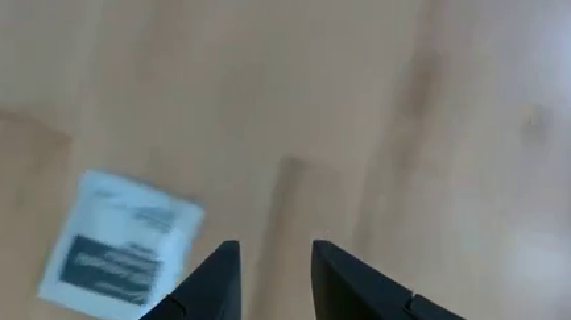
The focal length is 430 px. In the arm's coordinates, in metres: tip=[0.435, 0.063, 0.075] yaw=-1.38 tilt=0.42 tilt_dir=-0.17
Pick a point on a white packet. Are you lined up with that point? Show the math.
White packet: pixel (131, 228)
Going straight down, the gripper lands at: (240, 240)
Offset right in the picture ≈ -0.047 m
Offset up in the picture ≈ 0.006 m
Picture right, in the arm's axes = (cos(yaw), sin(yaw)) = (cos(-1.38), sin(-1.38)) = (0.190, -0.982)
Picture up, in the arm's axes = (-sin(yaw), cos(yaw)) = (0.982, 0.190)
Move = offset right · picture right + offset up · picture up = -0.047 · (0.190, -0.982) + 0.006 · (0.982, 0.190) = (-0.003, 0.047) m
Goal = tip + move = (0.435, 0.063) + (-0.003, 0.047) = (0.432, 0.110) m
Distance to move = √((-0.003)² + 0.047²) = 0.047 m
Lined up (within 0.02 m)? 0.047 ≥ 0.02, so no
